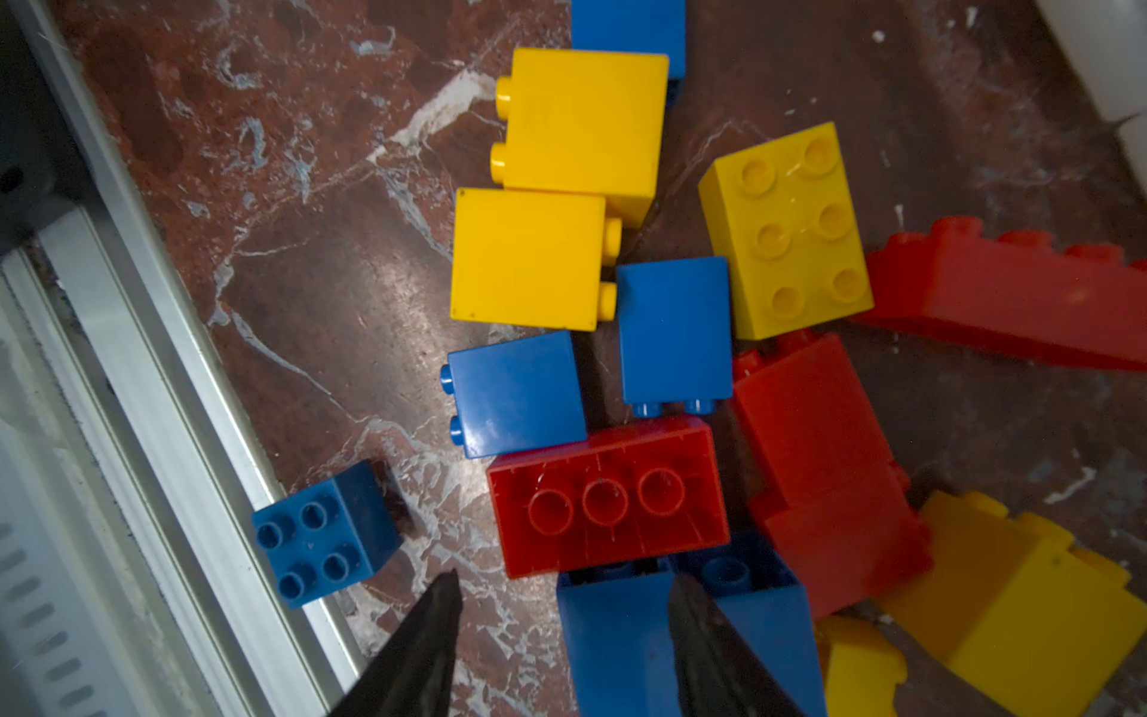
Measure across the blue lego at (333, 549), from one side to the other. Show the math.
True span: about 3.1 cm
Opposite edges: (306, 489), (349, 584)
Span in pixels = sqrt((349 - 306)^2 + (584 - 489)^2) = 104 px
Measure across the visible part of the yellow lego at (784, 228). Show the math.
True span: about 4.8 cm
Opposite edges: (762, 145), (810, 325)
Span in pixels = sqrt((810 - 762)^2 + (325 - 145)^2) = 186 px
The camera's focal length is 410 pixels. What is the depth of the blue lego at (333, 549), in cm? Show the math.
Depth = focal length * true span / span in pixels = 410 * 3.1 / 104 = 12.2 cm
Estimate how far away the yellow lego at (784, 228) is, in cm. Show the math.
Depth = focal length * true span / span in pixels = 410 * 4.8 / 186 = 10.6 cm
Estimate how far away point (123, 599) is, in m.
0.152
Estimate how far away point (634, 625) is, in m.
0.109
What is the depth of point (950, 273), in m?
0.096
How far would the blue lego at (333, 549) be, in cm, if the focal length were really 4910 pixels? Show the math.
Depth = focal length * true span / span in pixels = 4910 * 3.1 / 104 = 146.4 cm
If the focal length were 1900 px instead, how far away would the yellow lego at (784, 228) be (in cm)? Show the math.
Depth = focal length * true span / span in pixels = 1900 * 4.8 / 186 = 49.0 cm
